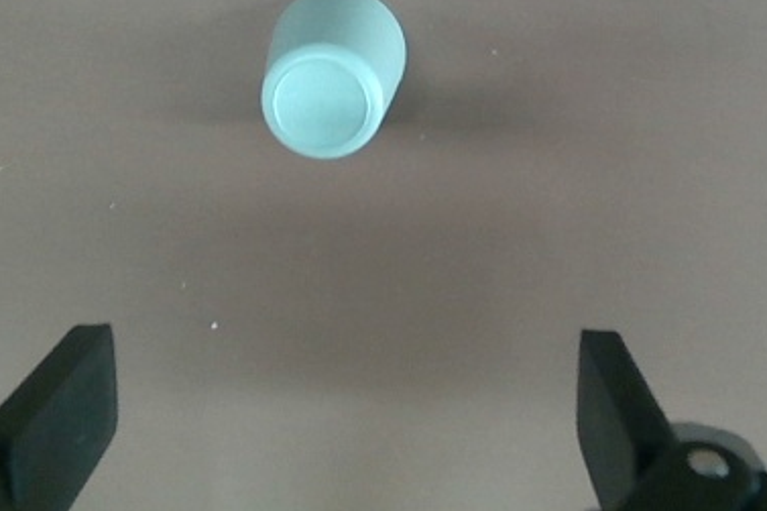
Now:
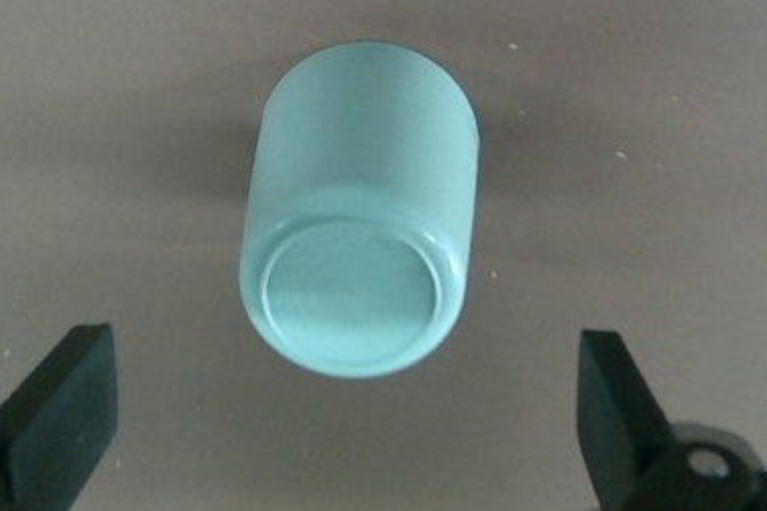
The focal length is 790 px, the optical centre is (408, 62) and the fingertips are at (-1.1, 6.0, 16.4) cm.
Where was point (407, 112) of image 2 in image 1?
[358, 16]
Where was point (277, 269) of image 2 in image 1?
[281, 92]
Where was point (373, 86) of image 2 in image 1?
[338, 2]
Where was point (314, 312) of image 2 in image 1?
[302, 115]
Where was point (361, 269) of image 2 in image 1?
[327, 89]
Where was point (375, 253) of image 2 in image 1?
[334, 80]
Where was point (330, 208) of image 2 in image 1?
[309, 55]
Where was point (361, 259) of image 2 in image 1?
[326, 83]
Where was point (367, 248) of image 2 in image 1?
[330, 77]
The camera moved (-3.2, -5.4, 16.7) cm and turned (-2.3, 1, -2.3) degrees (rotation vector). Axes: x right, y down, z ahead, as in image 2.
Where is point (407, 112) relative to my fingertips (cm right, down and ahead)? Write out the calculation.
Match in image 1: (358, 16)
Lens distortion: small
With the camera's turn undone = (358, 16) rotated by (2.3, -1, 2.3) degrees = (346, -18)
Parallax in y = -18 - 112 = -130 px
Pixels from centre = -18 - 62 = -80 px
Depth = (focal length * move down - pixels from centre * move ahead) / parallax = (790 * (-5.4) - (-80) * 16.7) / (-130) = (-4266 - (-1336)) / (-130) = -2930 / (-130) = 22.5 cm
Right of the camera = (x - centre x) * depth / focal length = (407 - 408) * 22.5 / 790 = 0.0 cm
Down from the camera = (y - centre y) * depth / focal length = (112 - 62) * 22.5 / 790 = 1.4 cm
Offset = (right, down, depth) - fingertips = (0.0, 1.4, 22.5) - (-1.1, 6.0, 16.4) = (1.1, -4.6, 6.1) cm
Is that point where the fingertips would close? no
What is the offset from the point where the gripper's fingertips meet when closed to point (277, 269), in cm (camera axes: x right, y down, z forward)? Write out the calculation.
Match in image 1: (281, 92)
Lens distortion: small
With the camera's turn undone = (281, 92) rotated by (2.3, -1, 2.3) degrees = (266, 55)
Parallax in y = 55 - 269 = -214 px
Pixels from centre = 55 - 62 = -7 px
Depth = (focal length * move down - pixels from centre * move ahead) / parallax = (790 * (-5.4) - (-7) * 16.7) / (-214) = (-4266 - (-116.9)) / (-214) = -4149.1 / (-214) = 19.4 cm
Right of the camera = (x - centre x) * depth / focal length = (277 - 408) * 19.4 / 790 = -3.2 cm
Down from the camera = (y - centre y) * depth / focal length = (269 - 62) * 19.4 / 790 = 5.1 cm
Offset = (right, down, depth) - fingertips = (-3.2, 5.1, 19.4) - (-1.1, 6.0, 16.4) = (-2.1, -0.9, 3.0) cm
Is that point where the fingertips would close? no
